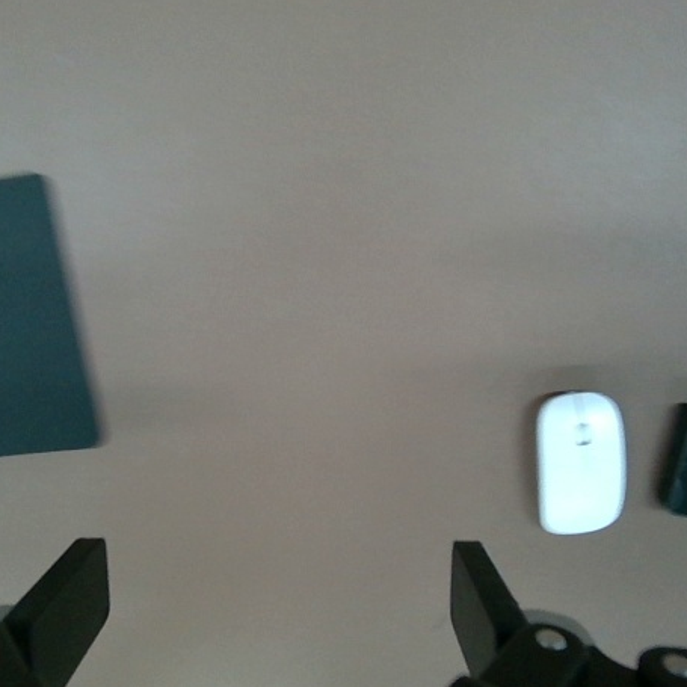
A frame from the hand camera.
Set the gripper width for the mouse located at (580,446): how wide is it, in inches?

Approximately 2.4 inches

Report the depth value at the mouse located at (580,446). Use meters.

Approximately 0.410 meters

